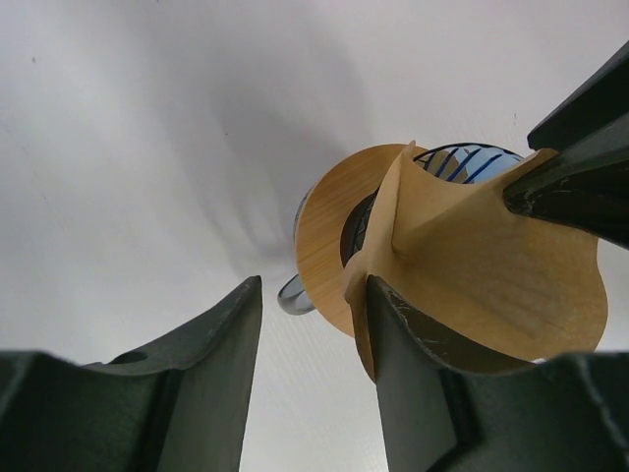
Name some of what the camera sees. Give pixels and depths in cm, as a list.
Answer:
- blue ribbed dripper (462, 162): 14.6 cm
- tan coffee filter (491, 265): 15.8 cm

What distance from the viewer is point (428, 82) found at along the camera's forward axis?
0.33 m

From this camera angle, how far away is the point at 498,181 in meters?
0.14

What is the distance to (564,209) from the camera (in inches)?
5.39

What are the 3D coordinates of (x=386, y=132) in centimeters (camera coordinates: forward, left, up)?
(32.9, -5.9, 9.2)

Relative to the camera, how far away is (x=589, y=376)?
0.03m

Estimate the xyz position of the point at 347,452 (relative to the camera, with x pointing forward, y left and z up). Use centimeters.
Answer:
(34.4, -2.7, -19.3)

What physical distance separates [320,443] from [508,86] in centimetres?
36.1

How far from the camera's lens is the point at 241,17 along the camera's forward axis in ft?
1.00

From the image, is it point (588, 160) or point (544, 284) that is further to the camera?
point (544, 284)

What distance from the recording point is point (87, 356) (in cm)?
30.6

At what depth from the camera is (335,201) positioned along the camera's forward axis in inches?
8.71

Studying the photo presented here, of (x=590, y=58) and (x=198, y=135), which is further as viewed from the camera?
(x=590, y=58)

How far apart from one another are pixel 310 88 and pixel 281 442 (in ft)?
1.00

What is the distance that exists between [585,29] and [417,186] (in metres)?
0.33

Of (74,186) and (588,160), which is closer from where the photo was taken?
(588,160)

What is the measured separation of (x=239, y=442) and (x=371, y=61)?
30.6cm

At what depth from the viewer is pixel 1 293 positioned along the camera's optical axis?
0.29 metres
